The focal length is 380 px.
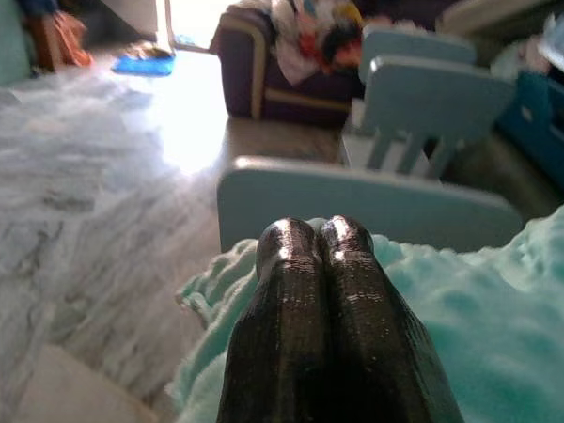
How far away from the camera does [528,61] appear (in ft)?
3.782

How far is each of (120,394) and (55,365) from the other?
177 mm

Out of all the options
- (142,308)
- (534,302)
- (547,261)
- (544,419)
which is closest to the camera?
(544,419)

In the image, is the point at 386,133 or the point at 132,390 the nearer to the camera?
the point at 132,390

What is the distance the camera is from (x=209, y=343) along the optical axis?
0.113 m

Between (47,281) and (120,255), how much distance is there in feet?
0.667

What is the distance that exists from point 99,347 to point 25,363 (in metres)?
0.157

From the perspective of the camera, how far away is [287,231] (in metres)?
0.091

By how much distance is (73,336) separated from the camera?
3.131 ft

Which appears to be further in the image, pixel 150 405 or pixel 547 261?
pixel 150 405

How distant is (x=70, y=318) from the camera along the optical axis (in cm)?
98.8

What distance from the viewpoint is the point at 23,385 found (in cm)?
86.1

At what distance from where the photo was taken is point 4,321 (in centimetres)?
96.1

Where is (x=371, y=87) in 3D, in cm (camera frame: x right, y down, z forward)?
(22.6, -30.9, 95.3)

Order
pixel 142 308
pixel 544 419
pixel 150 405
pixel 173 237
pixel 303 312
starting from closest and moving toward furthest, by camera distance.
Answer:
pixel 303 312
pixel 544 419
pixel 150 405
pixel 142 308
pixel 173 237

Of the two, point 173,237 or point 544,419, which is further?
point 173,237

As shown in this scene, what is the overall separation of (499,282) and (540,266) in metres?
0.040

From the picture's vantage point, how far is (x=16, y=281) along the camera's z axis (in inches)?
41.51

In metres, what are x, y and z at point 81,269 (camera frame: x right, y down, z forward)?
(-0.586, 0.170, 1.117)

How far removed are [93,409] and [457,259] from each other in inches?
37.26

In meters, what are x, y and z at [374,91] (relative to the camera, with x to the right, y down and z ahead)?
(0.234, -0.301, 0.957)

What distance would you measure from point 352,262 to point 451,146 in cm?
112.0

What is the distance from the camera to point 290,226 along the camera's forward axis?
9.4 centimetres
